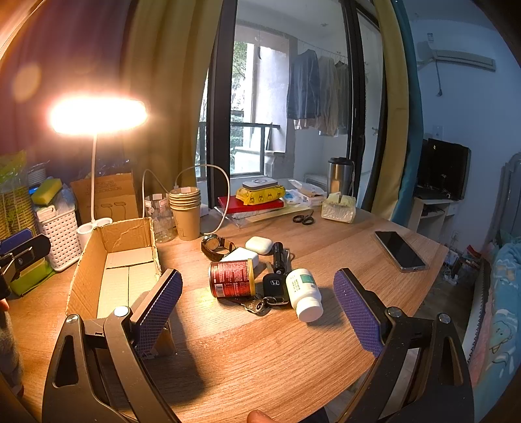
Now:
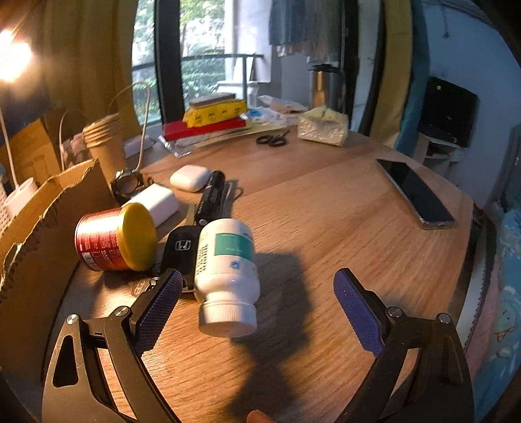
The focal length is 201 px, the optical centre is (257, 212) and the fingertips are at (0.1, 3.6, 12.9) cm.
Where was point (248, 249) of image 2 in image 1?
[314, 281]
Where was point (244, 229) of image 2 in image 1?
[310, 273]
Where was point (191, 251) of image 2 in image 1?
[280, 285]
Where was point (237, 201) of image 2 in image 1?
[293, 261]
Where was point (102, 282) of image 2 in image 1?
[217, 304]
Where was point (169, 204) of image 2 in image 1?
[255, 260]
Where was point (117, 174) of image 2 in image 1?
[205, 237]
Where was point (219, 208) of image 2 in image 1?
[285, 264]
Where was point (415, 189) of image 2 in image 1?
[400, 249]
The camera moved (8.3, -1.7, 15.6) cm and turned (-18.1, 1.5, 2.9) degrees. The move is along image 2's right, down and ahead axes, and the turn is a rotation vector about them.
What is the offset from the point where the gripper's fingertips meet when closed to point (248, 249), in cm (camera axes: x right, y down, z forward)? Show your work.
Match in image 1: (314, 281)
Lens distortion: too large to triangulate
Depth by eye ≈ 12.9 cm
Right of the camera = (x − centre x) × depth / focal length = (248 − 257) × 12.9 / 201 = -0.6 cm
Down from the camera = (y − centre y) × depth / focal length = (249 − 212) × 12.9 / 201 = 2.4 cm
From the fingertips = (right, down, depth) − fingertips = (-0.6, 2.4, 12.9) − (0.1, 3.6, 12.9) = (-0.7, -1.2, 0.0) cm
Between the fingers? maybe
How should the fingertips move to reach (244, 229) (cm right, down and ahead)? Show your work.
Match in image 1: (310, 273)
Lens distortion: too large to triangulate
Depth by eye ≈ 14.0 cm
Right of the camera = (x − centre x) × depth / focal length = (244 − 257) × 14.0 / 201 = -0.9 cm
Down from the camera = (y − centre y) × depth / focal length = (229 − 212) × 14.0 / 201 = 1.2 cm
From the fingertips = (right, down, depth) − fingertips = (-0.9, 1.2, 14.0) − (0.1, 3.6, 12.9) = (-1.0, -2.4, 1.1) cm
Between the fingers? no
